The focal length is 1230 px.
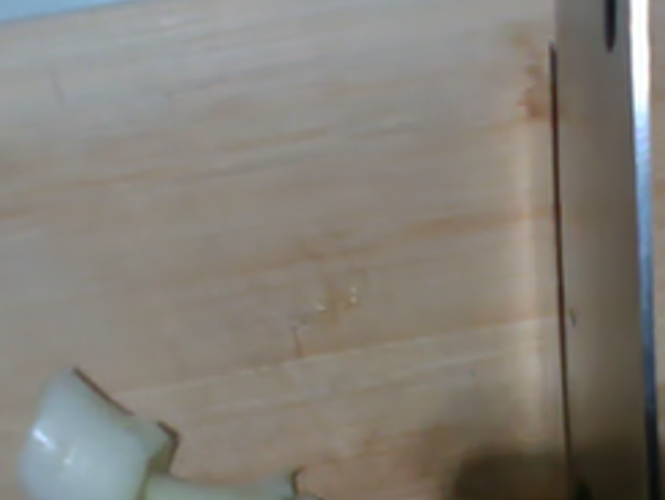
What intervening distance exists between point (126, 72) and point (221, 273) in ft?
0.148

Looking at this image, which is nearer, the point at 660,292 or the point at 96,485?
the point at 96,485

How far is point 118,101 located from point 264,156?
32 millimetres

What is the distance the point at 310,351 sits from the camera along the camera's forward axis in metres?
0.256

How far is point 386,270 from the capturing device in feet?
0.841

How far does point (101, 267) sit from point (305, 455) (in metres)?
0.057

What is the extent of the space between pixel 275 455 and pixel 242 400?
13 millimetres

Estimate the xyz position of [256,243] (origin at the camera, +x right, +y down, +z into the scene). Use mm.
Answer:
(-16, -1, 256)

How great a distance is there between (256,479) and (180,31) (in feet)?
0.307

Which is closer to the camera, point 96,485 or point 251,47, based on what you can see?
point 96,485

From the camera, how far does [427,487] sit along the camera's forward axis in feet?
0.837

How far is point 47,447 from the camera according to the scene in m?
0.238

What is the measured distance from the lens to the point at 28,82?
0.257m

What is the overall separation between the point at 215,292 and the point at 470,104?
66 mm

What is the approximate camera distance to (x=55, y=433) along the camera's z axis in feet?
0.785

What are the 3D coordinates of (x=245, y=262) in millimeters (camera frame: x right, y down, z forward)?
(-18, 3, 256)

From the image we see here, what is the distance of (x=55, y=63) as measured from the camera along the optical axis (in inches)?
10.12

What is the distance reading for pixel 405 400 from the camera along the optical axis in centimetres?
25.6

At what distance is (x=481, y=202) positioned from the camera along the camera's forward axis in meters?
0.257

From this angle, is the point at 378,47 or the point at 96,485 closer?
the point at 96,485

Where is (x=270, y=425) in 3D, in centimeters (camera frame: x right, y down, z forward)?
(-1.3, 3.7, 25.5)
